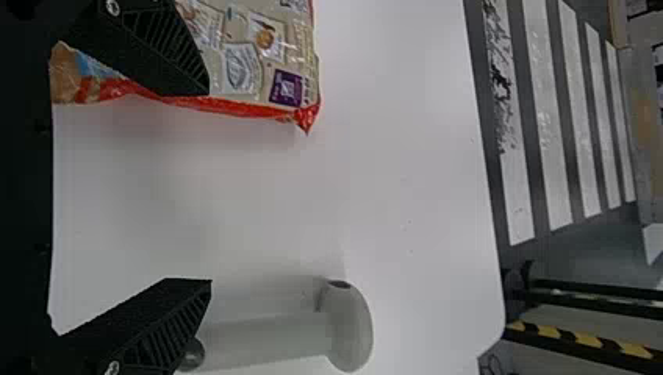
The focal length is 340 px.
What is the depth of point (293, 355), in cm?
24.7
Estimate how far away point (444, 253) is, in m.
0.468
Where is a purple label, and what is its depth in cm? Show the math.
Position in the image: (286, 94)
Opposite edges: (274, 85), (303, 92)
Span in pixels = √((303 − 274)² + (92 − 85)²) = 30 px
True span ≈ 2.5 cm
Depth = focal length × true span / span in pixels = 340 × 2.5 / 30 = 28.3 cm
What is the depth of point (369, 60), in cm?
40.8
